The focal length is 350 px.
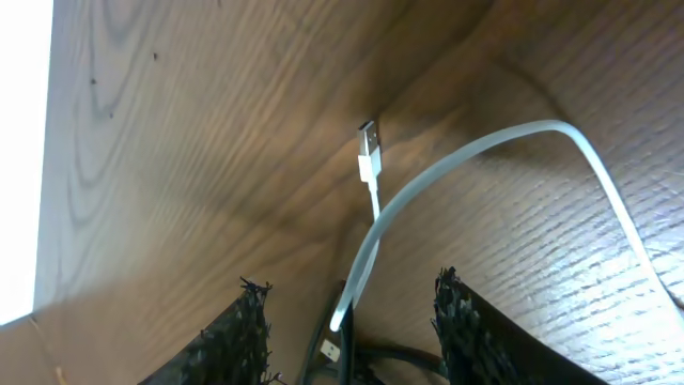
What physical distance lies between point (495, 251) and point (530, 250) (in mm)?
14

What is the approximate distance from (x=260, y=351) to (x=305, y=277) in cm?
12.5

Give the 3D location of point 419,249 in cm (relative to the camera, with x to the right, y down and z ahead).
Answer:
(3.9, 2.8, 16.8)

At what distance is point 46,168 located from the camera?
0.458m

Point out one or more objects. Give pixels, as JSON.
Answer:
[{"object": "white cord", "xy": [461, 154]}]

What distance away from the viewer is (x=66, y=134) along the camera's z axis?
15.30 inches

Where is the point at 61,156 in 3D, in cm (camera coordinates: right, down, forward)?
(-33.8, -4.2, 41.8)

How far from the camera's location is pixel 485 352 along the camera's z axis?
0.212 ft

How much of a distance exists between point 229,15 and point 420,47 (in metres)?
0.123

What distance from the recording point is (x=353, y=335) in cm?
20.7

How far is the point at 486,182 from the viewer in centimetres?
14.3

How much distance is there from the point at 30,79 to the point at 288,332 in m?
0.390

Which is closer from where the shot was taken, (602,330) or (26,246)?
(602,330)

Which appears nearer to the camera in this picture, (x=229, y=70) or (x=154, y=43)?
(x=229, y=70)

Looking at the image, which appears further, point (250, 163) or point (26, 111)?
point (26, 111)

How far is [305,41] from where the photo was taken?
0.177 metres

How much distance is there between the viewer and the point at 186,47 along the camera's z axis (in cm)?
23.2

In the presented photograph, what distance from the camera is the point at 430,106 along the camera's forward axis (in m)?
0.149
